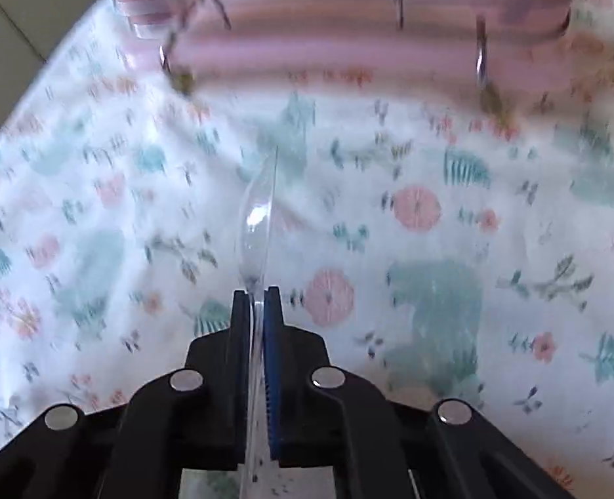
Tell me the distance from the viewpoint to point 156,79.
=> ~9.7 in.
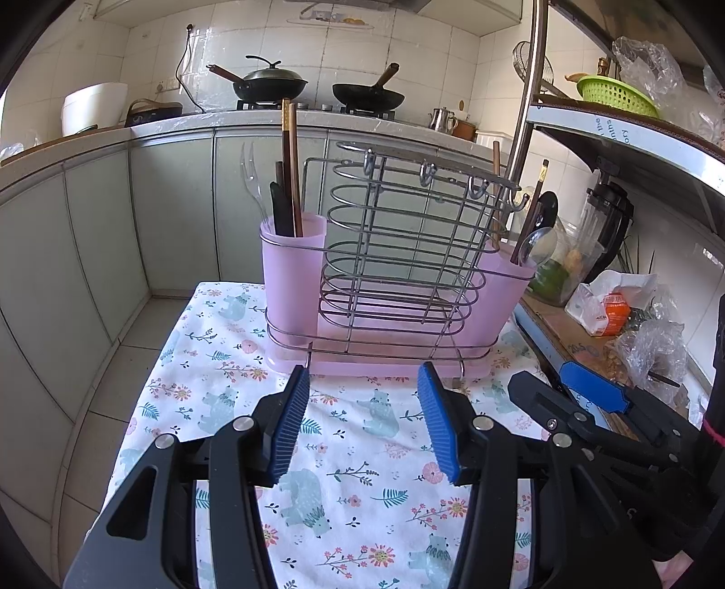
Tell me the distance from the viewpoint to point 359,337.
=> ~12.5 in.
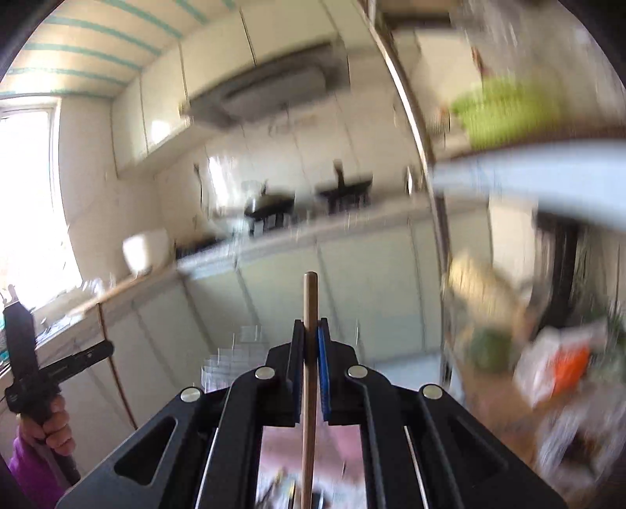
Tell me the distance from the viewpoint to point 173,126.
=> ~43.0 in.
